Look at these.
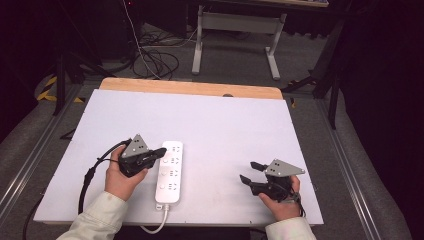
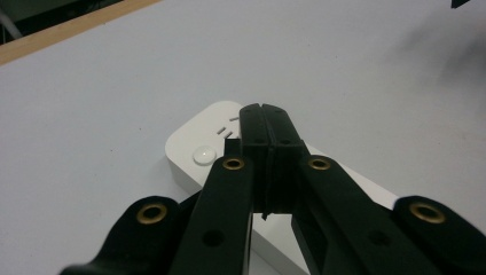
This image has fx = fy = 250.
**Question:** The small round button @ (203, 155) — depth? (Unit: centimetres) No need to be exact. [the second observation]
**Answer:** 16

